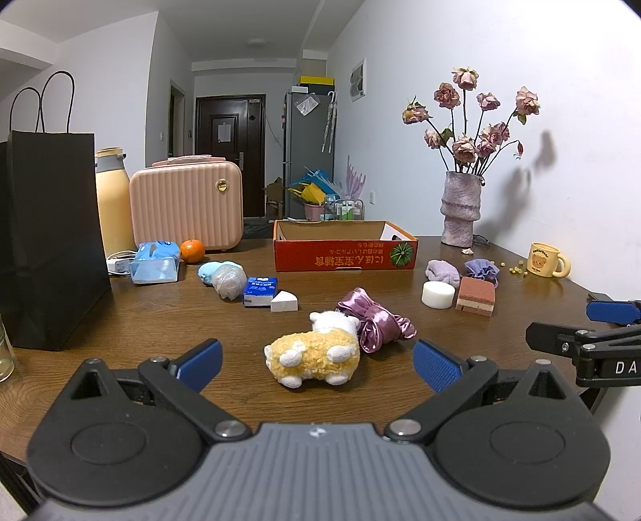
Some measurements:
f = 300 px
Which side border of the image, left or right, has less space between it and the pink ribbed suitcase located at <185, 198>?

Left.

Which side, right or left, should the arm veer to avoid clipping the pink ribbed suitcase located at <185, 198>?

Right.

Leaving out the nearer of the plush toy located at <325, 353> and the blue tissue pack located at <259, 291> to the camera, is the plush toy the one left?

No.

